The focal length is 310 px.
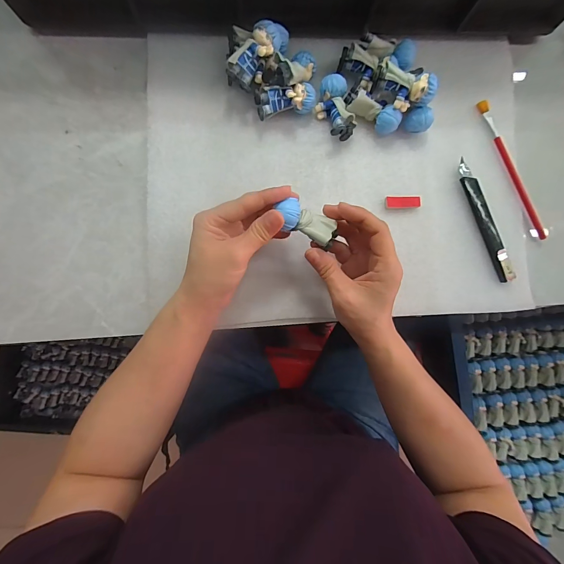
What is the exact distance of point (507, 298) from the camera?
0.340 m

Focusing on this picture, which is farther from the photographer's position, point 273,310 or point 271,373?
point 271,373

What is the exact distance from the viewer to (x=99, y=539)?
198 millimetres

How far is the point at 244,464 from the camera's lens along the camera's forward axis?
0.236 m

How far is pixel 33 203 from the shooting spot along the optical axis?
0.314 meters

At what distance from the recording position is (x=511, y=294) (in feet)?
1.119

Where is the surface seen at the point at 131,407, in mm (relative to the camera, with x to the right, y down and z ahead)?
(-131, 109, 270)

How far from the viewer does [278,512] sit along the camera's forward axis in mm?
204

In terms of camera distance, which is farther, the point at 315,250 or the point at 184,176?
the point at 184,176

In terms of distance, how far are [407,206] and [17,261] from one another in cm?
40.4

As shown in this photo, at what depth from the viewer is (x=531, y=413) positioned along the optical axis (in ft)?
1.938

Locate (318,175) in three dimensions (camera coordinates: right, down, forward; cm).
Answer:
(3.9, -11.5, 33.5)

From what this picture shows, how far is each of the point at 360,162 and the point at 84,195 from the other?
0.293 meters

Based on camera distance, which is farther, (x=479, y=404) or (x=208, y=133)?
(x=479, y=404)

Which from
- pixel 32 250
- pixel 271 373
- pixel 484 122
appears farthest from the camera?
pixel 271 373

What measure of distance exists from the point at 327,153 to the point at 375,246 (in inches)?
5.41

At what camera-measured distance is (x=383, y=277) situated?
10.41 inches

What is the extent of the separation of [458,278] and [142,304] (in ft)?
1.093

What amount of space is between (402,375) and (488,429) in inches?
17.40

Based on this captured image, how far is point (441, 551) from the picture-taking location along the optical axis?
205 mm

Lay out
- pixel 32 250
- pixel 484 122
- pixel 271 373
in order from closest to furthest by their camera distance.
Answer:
1. pixel 32 250
2. pixel 484 122
3. pixel 271 373

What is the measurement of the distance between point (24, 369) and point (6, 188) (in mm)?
902

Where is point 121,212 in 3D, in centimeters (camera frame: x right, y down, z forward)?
(-16.5, -7.2, 32.0)
